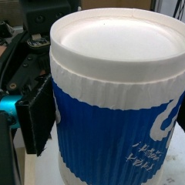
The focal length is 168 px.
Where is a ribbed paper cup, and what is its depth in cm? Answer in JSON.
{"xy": [118, 112], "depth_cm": 6.5}
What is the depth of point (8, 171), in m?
0.046
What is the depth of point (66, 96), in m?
0.070
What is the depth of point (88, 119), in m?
0.070
